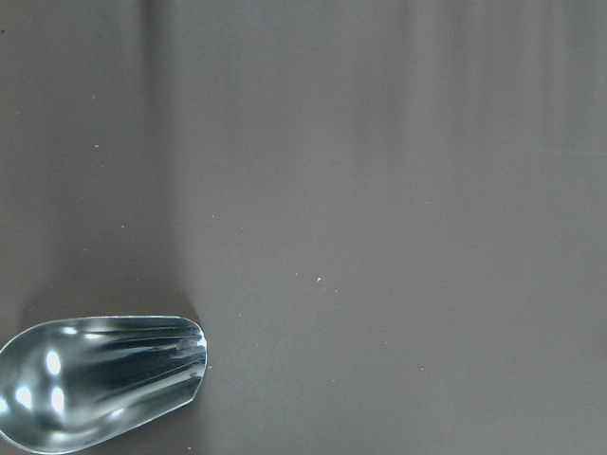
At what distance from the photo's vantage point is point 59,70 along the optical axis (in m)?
0.33

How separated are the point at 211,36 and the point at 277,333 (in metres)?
0.24

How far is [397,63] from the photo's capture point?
35.6 cm

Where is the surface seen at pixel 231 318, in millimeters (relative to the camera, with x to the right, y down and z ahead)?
(-60, 75, 359)

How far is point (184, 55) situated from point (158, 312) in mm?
203

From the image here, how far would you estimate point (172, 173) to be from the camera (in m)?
0.34

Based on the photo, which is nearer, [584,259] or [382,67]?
[382,67]

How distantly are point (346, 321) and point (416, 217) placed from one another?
106mm

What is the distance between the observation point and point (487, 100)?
14.42 inches

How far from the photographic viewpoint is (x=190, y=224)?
349mm

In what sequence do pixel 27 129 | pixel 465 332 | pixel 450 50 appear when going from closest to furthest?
1. pixel 27 129
2. pixel 450 50
3. pixel 465 332

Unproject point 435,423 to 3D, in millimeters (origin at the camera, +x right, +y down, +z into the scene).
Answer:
(116, 174, 387)

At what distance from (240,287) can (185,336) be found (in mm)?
58

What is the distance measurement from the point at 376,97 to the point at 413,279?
0.508 feet

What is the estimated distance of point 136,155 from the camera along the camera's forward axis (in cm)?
33.9

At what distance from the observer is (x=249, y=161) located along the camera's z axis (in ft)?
1.15

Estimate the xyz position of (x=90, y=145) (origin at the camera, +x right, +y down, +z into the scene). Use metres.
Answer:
(-0.164, -0.062, 0.335)

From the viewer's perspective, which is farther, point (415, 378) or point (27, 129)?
point (415, 378)

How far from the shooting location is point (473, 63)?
1.189 feet

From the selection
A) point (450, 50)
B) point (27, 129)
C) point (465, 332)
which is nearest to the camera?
point (27, 129)

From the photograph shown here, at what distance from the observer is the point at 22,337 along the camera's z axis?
0.31m

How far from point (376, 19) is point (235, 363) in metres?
0.30

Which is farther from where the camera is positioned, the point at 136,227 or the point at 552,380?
the point at 552,380
